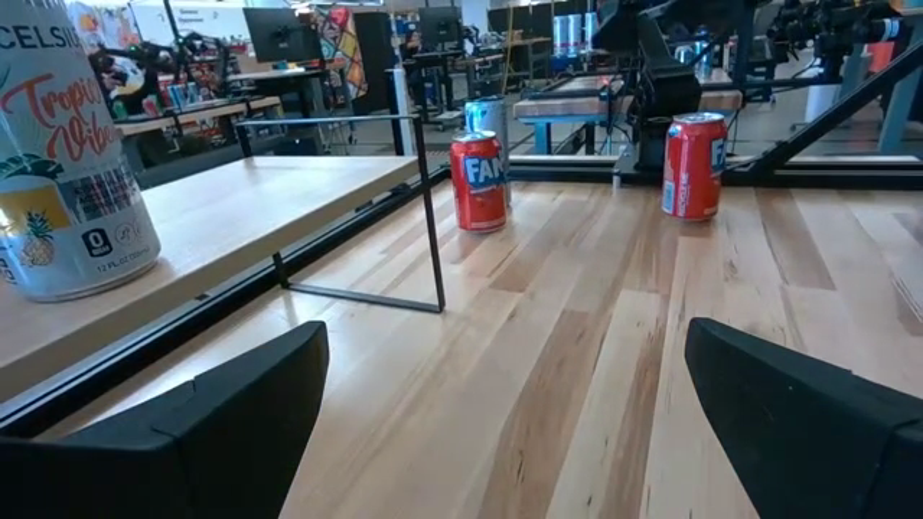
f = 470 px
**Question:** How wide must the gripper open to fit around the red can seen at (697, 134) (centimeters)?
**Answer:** 6 centimetres

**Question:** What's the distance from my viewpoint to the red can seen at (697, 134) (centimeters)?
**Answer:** 53 centimetres

